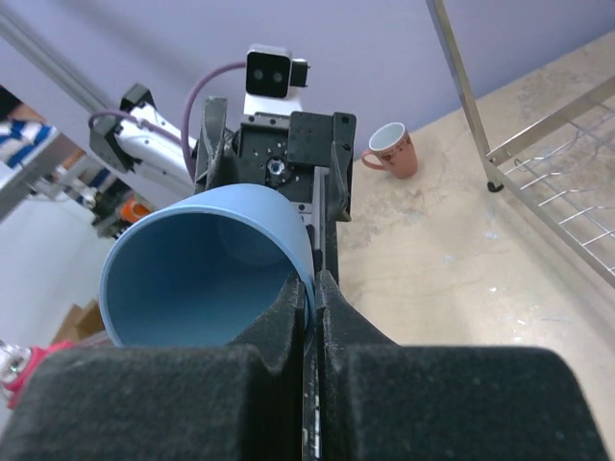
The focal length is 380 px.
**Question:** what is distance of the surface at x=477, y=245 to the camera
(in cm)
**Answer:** Approx. 53.3 cm.

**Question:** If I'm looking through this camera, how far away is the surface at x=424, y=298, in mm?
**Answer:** Approx. 531 mm.

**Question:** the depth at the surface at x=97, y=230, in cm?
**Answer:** Approx. 176.6 cm.

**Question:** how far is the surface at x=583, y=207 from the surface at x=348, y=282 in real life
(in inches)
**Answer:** Approx. 13.6 in.

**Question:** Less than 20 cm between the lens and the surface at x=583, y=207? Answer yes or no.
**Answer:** No.

